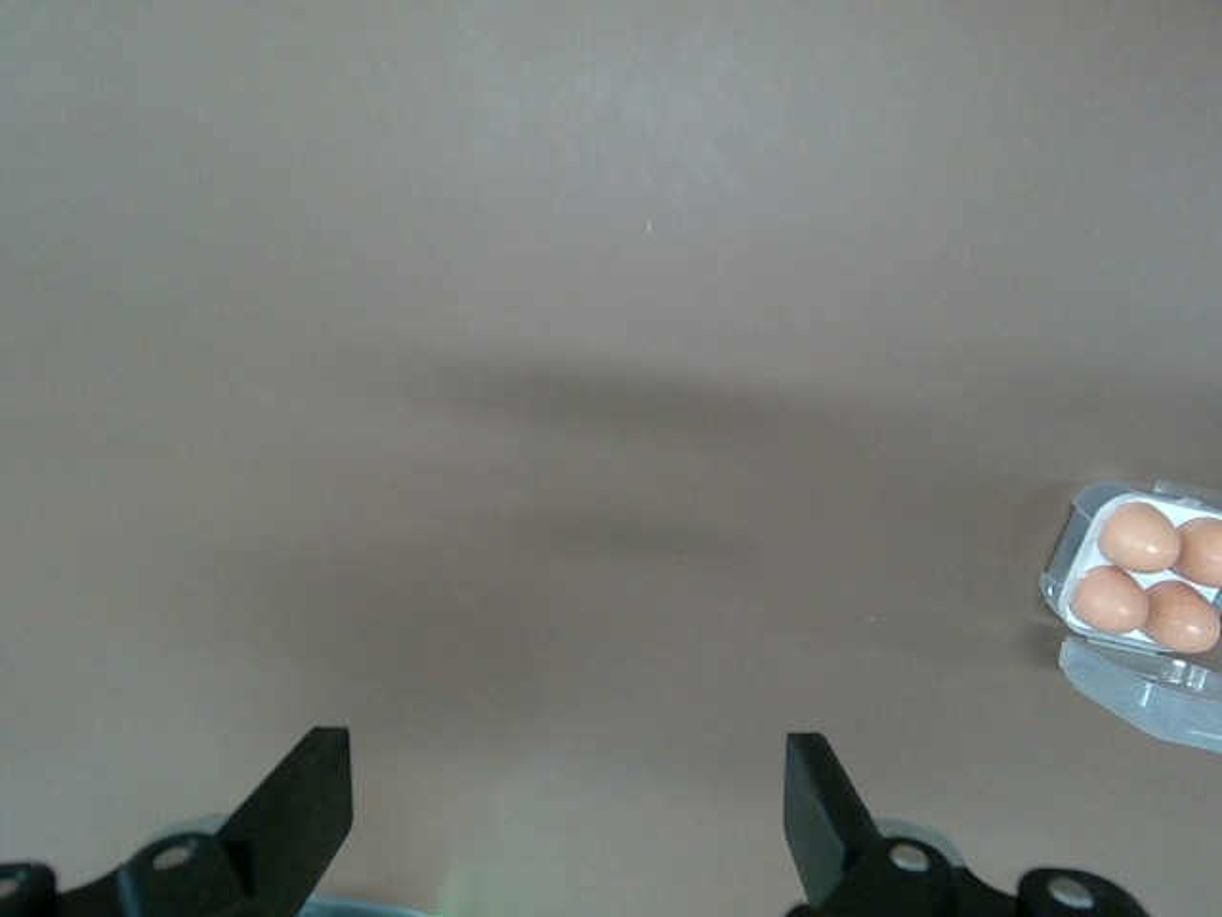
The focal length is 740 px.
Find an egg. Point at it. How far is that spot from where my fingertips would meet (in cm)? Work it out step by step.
Where the fingertips would meet: pixel (570, 746), depth: about 16.4 cm
Egg: pixel (1138, 539), depth: about 45.0 cm
Ahead = object depth - fingertip depth = 45.0 - 16.4 = 28.6 cm
Right of the fingertips: about 33.0 cm
Down from the fingertips: about -1.8 cm
Total distance = sqrt(ahead^2 + right^2 + down^2) = sqrt(28.6^2 + 33.0^2 + (-1.8)^2) = 43.7 cm
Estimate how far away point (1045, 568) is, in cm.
50.9
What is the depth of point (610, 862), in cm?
59.8
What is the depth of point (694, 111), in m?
0.426
